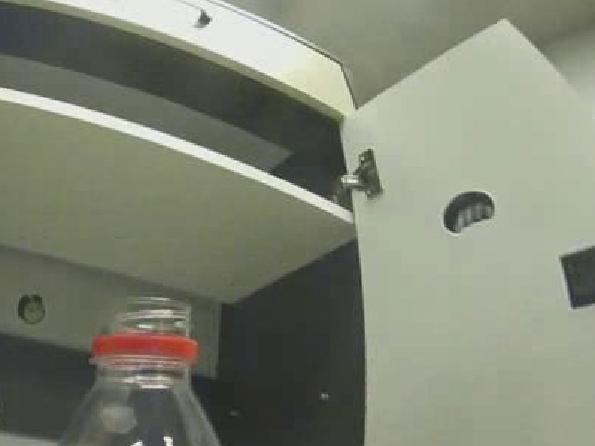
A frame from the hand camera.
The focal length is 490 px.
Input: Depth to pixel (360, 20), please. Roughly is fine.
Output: Close to 22 in.
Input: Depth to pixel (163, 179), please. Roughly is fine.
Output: Close to 16 in.
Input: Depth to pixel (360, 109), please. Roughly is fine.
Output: Close to 21 in.
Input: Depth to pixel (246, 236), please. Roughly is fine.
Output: Close to 19 in.
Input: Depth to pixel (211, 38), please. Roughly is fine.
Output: Close to 19 in.
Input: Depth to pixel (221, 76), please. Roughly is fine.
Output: Close to 19 in.
